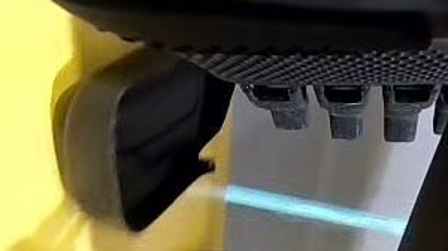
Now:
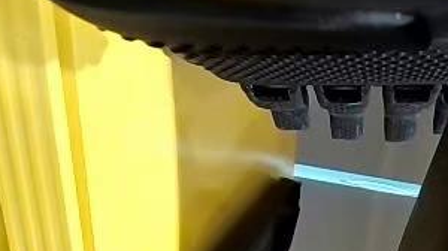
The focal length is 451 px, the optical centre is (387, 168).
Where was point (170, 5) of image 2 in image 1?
on the gripper
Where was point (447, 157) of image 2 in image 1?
on the gripper
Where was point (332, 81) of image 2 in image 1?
on the gripper
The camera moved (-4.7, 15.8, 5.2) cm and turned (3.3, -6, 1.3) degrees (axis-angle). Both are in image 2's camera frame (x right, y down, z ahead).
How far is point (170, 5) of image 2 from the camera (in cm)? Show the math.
In image 1: it moves with the camera, so can't triangulate
Depth ≈ 6.7 cm
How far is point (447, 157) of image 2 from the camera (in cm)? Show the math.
In image 1: it moves with the camera, so can't triangulate
Depth ≈ 7.3 cm
